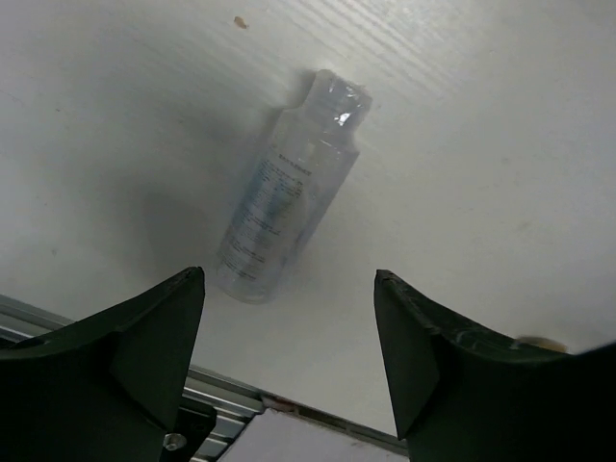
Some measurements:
Q: As seen in the photo, which lies farther from the camera: the surface at (403, 190) or the surface at (303, 322)?
1: the surface at (303, 322) 2: the surface at (403, 190)
A: 1: the surface at (303, 322)
Q: Could you estimate how far the surface at (608, 118) is from the camera?
1: 133 mm 2: 204 mm
A: 2: 204 mm
Q: I'd like the distance from the camera to the surface at (380, 235).
1: 555 mm 2: 356 mm 3: 228 mm 4: 146 mm
A: 3: 228 mm
Q: Which has the lower depth value, the surface at (44, 230) or the surface at (144, 76)?
1: the surface at (44, 230) 2: the surface at (144, 76)
A: 2: the surface at (144, 76)
Q: How far away does the surface at (230, 228) sit from the point where this was shot?
1: 52 mm 2: 100 mm 3: 192 mm
A: 3: 192 mm
